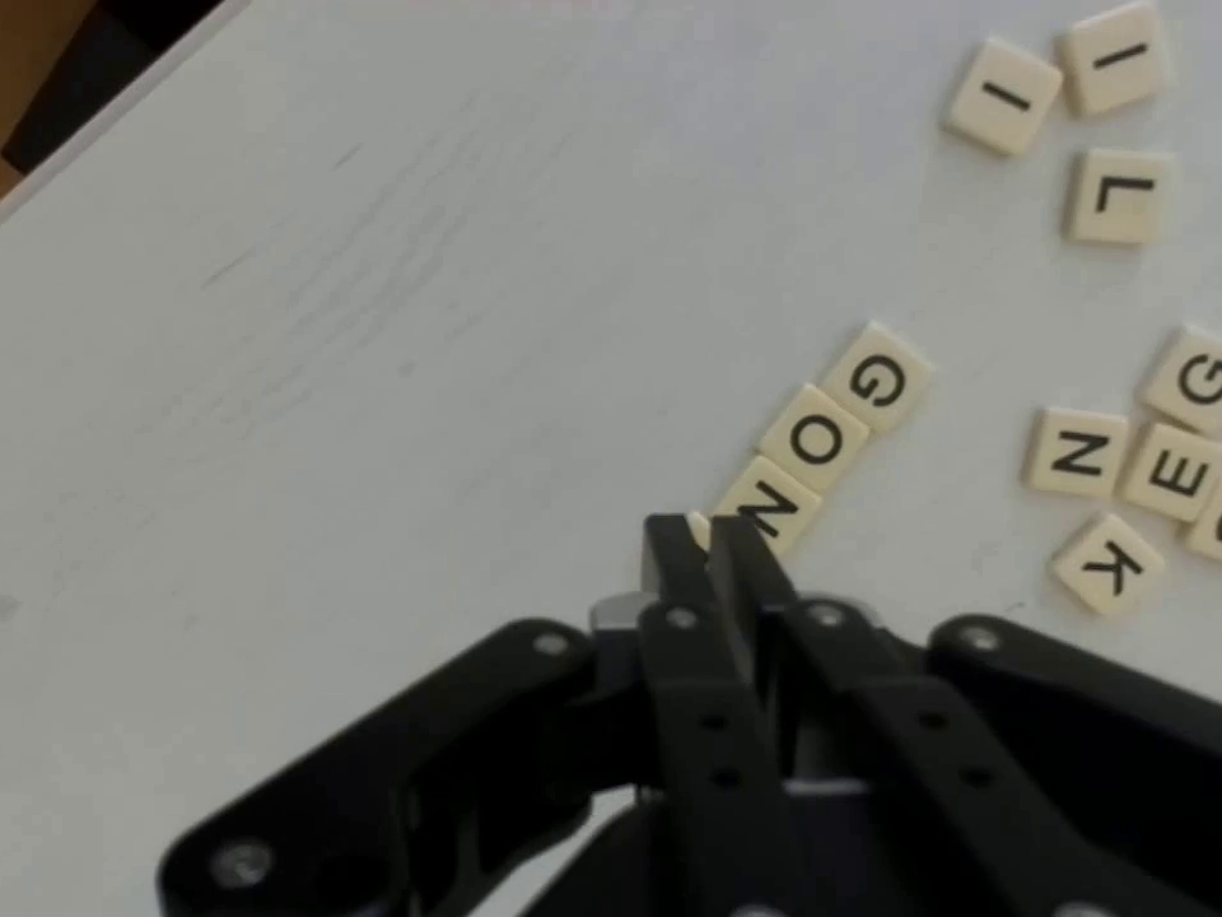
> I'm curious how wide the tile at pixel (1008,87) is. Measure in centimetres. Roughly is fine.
Close to 2 cm.
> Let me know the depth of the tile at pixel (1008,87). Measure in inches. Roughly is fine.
8 in from the camera.
